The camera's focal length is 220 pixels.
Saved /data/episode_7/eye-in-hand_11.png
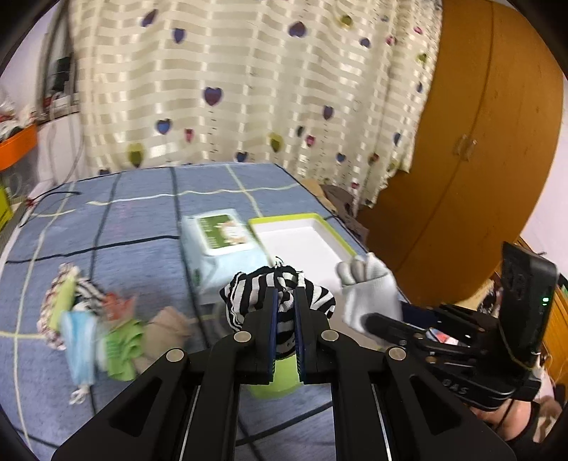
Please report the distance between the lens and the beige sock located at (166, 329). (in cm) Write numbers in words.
eighteen centimetres
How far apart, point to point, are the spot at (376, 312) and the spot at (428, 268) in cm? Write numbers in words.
ninety-six centimetres
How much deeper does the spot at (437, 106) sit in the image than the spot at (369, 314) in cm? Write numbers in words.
fifty centimetres
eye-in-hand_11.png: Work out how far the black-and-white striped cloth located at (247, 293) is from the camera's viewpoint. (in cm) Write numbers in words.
thirteen centimetres
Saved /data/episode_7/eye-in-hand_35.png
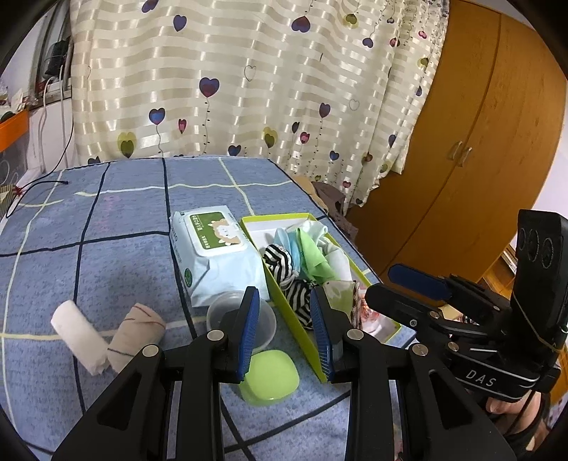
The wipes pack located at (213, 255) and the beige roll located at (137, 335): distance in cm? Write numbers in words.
twelve centimetres
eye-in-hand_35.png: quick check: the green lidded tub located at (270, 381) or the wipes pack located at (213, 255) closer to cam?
the green lidded tub
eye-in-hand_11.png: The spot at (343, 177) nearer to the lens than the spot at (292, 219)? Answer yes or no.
no
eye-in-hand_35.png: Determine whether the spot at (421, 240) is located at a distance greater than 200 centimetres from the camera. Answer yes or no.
no
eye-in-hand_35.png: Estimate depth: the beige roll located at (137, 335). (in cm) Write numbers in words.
sixteen centimetres
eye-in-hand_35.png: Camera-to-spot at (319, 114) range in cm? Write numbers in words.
seventy-six centimetres
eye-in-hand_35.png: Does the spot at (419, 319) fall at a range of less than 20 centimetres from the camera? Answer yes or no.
yes
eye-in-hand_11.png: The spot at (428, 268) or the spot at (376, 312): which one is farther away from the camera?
the spot at (428, 268)
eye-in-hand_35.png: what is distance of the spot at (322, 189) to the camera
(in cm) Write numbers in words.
one hundred centimetres
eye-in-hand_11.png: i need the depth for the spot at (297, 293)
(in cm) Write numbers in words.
eleven centimetres
